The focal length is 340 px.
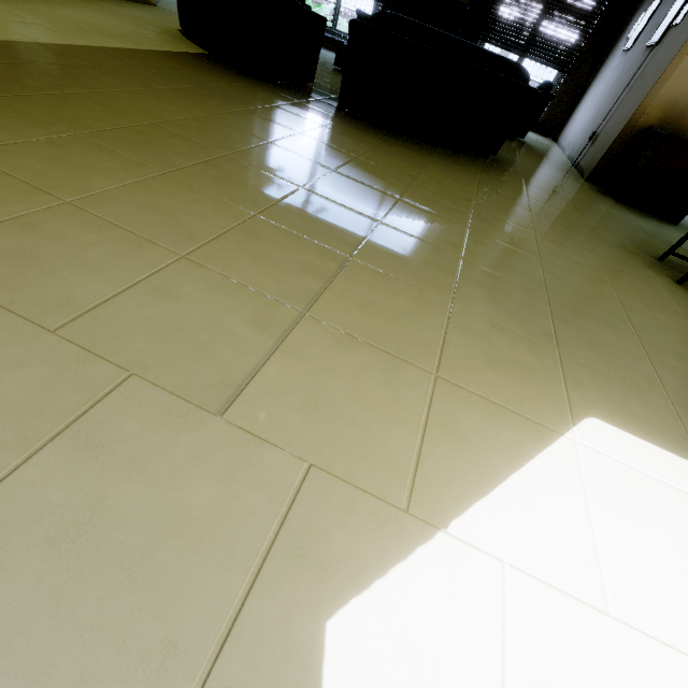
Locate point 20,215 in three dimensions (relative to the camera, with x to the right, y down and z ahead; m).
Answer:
(-1.09, -0.43, 1.16)

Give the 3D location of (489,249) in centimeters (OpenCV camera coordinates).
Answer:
(89, -58, 211)

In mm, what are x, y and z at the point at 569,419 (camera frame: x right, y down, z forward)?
(783, 263, 1195)

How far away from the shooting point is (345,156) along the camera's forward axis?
8.71 feet

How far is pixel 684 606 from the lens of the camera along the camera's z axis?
829 millimetres

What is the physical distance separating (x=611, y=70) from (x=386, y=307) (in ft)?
27.3

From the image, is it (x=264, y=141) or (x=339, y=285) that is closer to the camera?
(x=339, y=285)

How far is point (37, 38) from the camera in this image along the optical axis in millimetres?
2627

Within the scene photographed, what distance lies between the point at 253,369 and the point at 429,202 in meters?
2.00

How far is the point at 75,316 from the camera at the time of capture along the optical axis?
938 millimetres

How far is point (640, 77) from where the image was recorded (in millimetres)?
4809

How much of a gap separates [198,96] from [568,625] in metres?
3.62

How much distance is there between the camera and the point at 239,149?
2139mm

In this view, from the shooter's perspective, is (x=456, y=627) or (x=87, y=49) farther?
(x=87, y=49)

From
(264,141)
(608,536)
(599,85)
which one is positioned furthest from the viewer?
(599,85)

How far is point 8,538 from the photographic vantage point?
584 mm

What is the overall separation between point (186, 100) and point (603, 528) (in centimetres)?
338

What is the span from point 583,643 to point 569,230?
10.0ft

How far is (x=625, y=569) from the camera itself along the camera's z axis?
86 cm

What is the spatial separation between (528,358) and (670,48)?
5804 mm

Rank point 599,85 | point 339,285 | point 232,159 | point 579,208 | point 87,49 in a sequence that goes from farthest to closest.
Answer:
point 599,85 > point 579,208 > point 87,49 > point 232,159 > point 339,285

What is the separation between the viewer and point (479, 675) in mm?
628

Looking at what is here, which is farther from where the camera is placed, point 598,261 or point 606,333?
point 598,261
